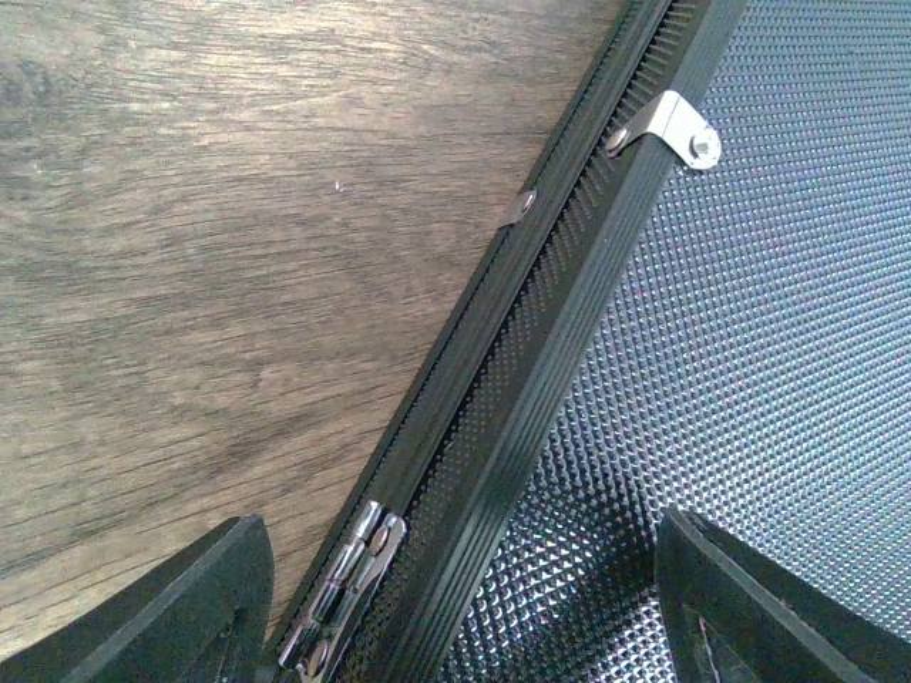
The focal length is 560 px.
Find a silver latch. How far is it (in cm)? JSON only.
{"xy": [669, 117], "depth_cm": 10.5}
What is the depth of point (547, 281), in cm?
10.6
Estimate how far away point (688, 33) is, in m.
0.113
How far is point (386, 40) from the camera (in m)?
0.152
